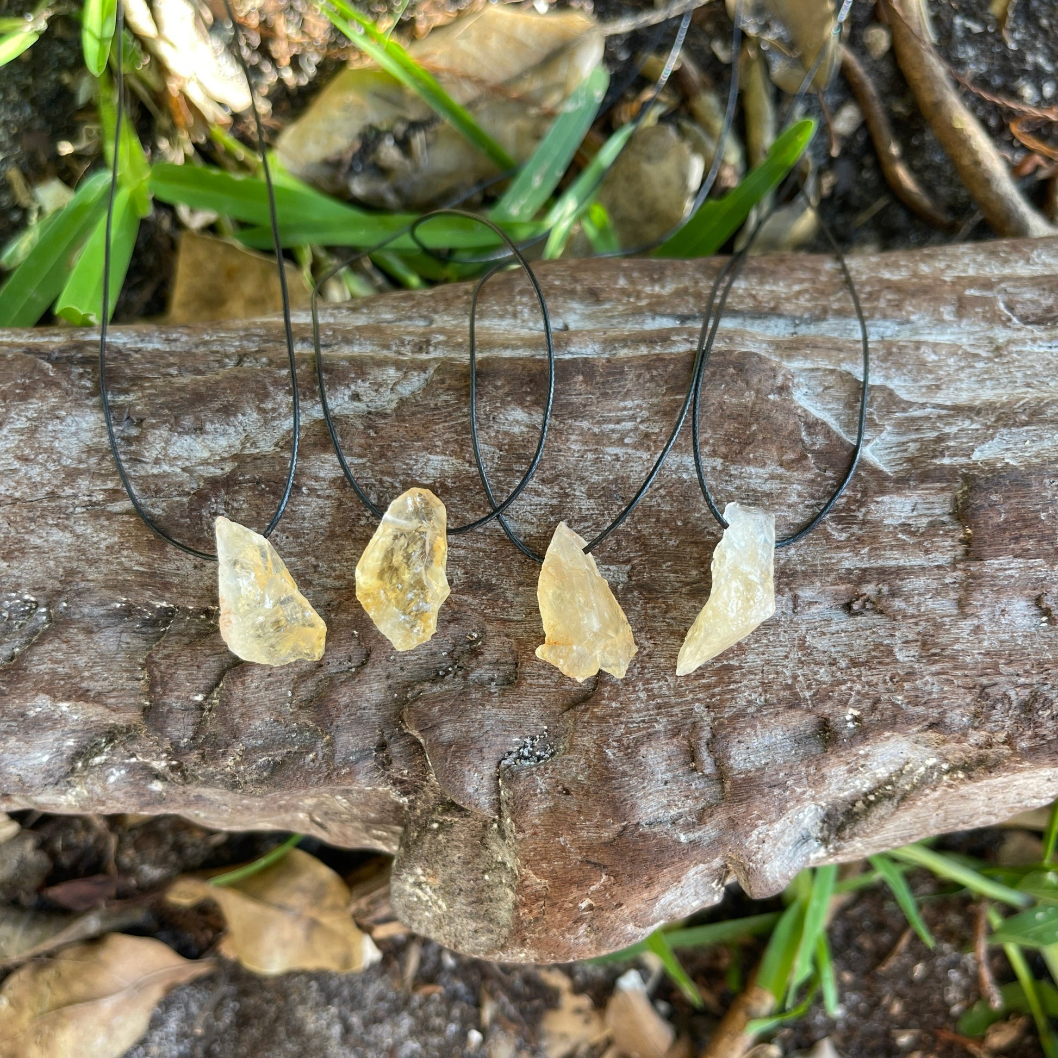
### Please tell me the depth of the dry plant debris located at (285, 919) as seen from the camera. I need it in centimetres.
33.3 cm

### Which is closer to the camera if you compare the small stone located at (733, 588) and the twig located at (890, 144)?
the small stone

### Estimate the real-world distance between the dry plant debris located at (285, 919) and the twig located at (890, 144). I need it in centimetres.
25.9 cm

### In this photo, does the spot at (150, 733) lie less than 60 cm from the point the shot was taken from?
yes

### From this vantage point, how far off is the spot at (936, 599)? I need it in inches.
10.3 in

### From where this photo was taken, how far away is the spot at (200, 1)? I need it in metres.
0.323 m

